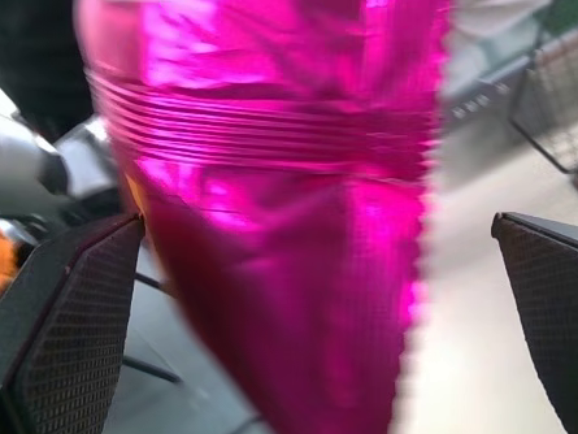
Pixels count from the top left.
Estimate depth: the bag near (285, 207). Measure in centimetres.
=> I'd estimate 9.6 cm.
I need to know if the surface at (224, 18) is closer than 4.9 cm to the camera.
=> No
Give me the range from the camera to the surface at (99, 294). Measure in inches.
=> 3.1 in from the camera.
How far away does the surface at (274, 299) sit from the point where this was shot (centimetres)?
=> 9.9 cm from the camera.
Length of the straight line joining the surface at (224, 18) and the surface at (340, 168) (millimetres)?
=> Best guess: 34 mm.
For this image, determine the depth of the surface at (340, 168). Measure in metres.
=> 0.095 m or so.
